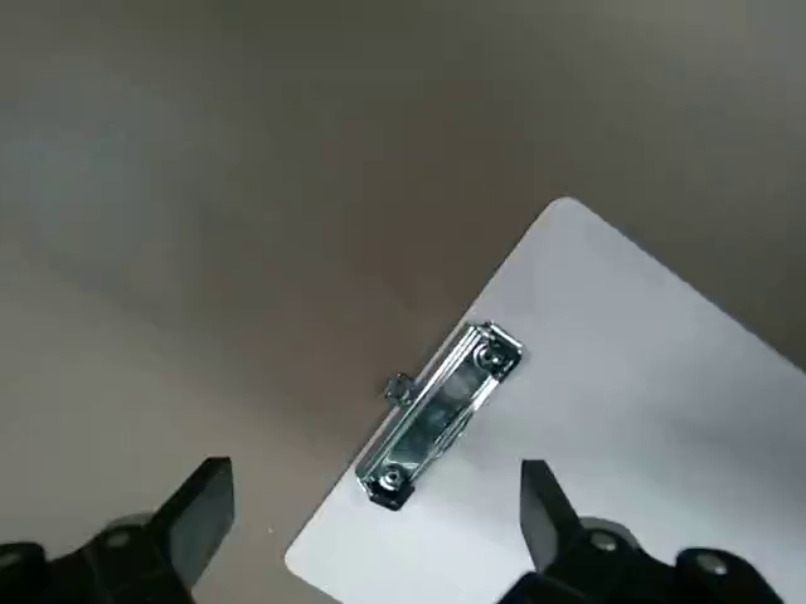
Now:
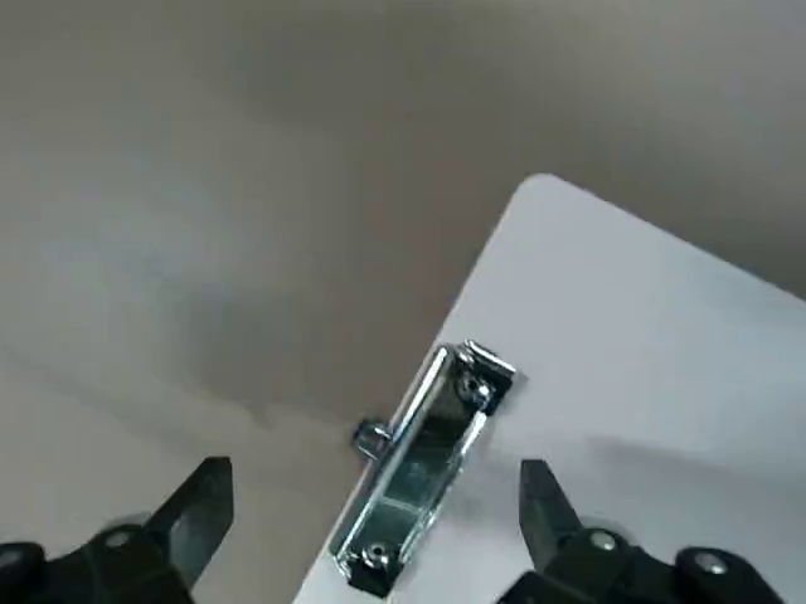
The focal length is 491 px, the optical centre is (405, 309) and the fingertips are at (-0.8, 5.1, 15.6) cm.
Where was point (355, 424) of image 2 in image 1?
[384, 378]
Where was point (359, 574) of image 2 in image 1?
[377, 492]
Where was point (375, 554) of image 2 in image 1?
[391, 478]
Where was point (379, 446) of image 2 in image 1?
[405, 395]
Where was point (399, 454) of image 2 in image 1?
[422, 403]
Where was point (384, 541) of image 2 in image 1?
[400, 469]
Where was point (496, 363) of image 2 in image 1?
[509, 340]
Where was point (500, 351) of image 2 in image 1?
[512, 332]
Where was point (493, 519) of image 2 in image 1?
[497, 457]
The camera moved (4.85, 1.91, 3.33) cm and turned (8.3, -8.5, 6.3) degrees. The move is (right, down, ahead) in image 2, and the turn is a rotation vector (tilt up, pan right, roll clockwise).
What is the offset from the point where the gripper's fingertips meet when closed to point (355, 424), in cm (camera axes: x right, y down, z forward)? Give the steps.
In image 1: (384, 378)
Lens distortion: small
With the camera's turn undone = (384, 378) rotated by (-8.3, 8.5, -6.3) degrees = (470, 451)
Parallax in x = 470 - 355 = 115 px
Pixels from centre = 470 - 405 = 65 px
Depth = (focal length · move right - pixels from centre · move ahead) / parallax = (491 · 4.85 - 65 · 3.33) / 115 = (2381.35 - 216.45) / 115 = 2164.9 / 115 = 18.8 cm
Right of the camera = (x - centre x) · depth / focal length = (355 - 405) · 18.8 / 491 = -1.9 cm
Down from the camera = (y - centre y) · depth / focal length = (424 - 309) · 18.8 / 491 = 4.4 cm
Offset = (right, down, depth) - fingertips = (-1.9, 4.4, 18.8) - (-0.8, 5.1, 15.6) = (-1.1, -0.7, 3.2) cm
Between the fingers? no
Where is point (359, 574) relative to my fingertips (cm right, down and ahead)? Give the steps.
In image 1: (377, 492)
Lens distortion: small
With the camera's turn undone = (377, 492) rotated by (-8.3, 8.5, -6.3) degrees = (477, 578)
Parallax in x = 477 - 359 = 118 px
Pixels from centre = 477 - 405 = 72 px
Depth = (focal length · move right - pixels from centre · move ahead) / parallax = (491 · 4.85 - 72 · 3.33) / 118 = (2381.35 - 239.76) / 118 = 2141.59 / 118 = 18.1 cm
Right of the camera = (x - centre x) · depth / focal length = (359 - 405) · 18.1 / 491 = -1.7 cm
Down from the camera = (y - centre y) · depth / focal length = (574 - 309) · 18.1 / 491 = 9.8 cm
Offset = (right, down, depth) - fingertips = (-1.7, 9.8, 18.1) - (-0.8, 5.1, 15.6) = (-0.9, 4.7, 2.5) cm
Between the fingers? no
